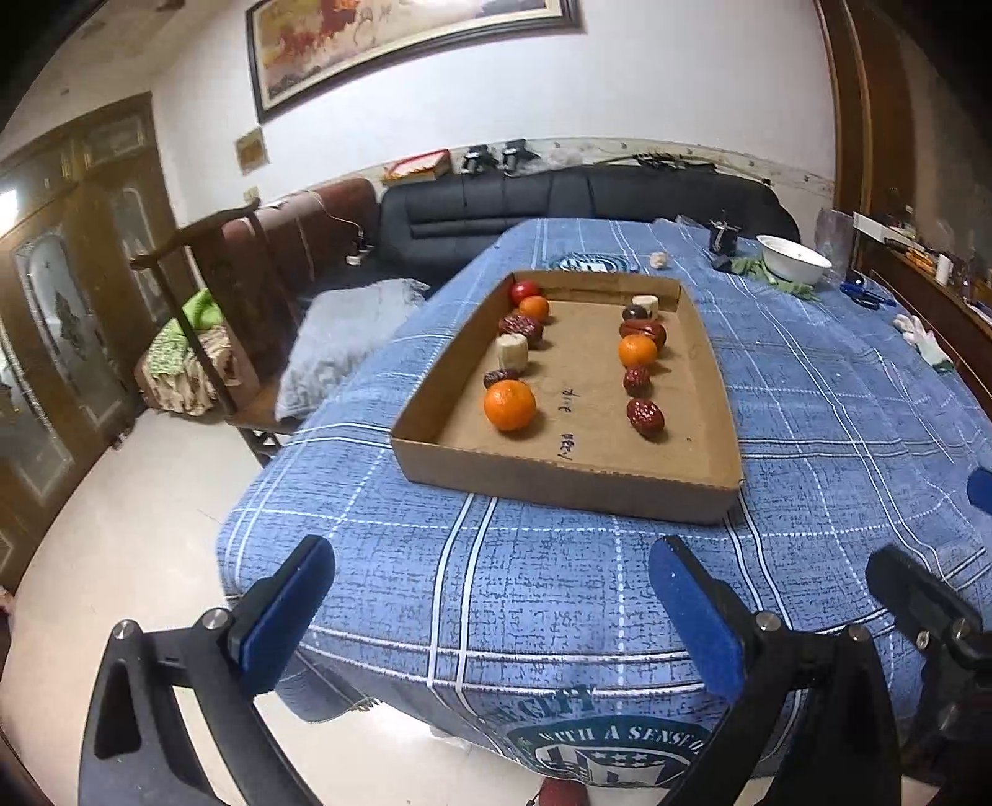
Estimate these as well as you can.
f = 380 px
Tell me how wide the orange near x=511, y=407 is. Answer in cm.
Roughly 3.5 cm
